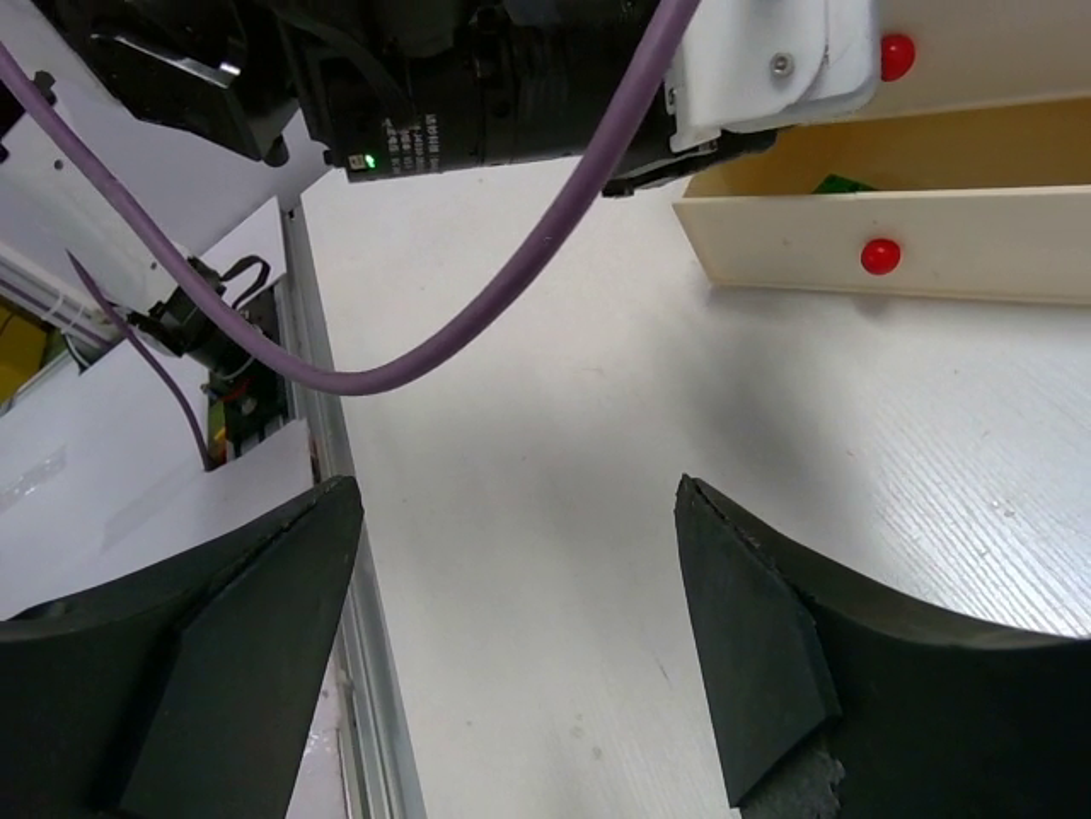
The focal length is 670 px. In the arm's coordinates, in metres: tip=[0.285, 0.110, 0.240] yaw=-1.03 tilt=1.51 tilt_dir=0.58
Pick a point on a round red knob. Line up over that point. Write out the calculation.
Round red knob: pixel (899, 52)
Going straight down, the gripper lands at: (749, 700)
Error right in the image ≈ 0.139 m
Error up in the image ≈ 0.243 m
Image right, in the arm's axes = (cos(yaw), sin(yaw)) = (cos(-1.03), sin(-1.03)) = (0.515, -0.857)
Image up, in the arm's axes = (-sin(yaw), cos(yaw)) = (0.857, 0.515)
Move = error right × image right + error up × image up = 0.139 × (0.515, -0.857) + 0.243 × (0.857, 0.515) = (0.280, 0.006) m
New position = tip + move = (0.285, 0.110) + (0.280, 0.006) = (0.565, 0.116) m
Distance to move = √(0.280² + 0.006²) = 0.280 m
Lined up before the move (within 0.02 m)? 0.280 ≥ 0.02, so no
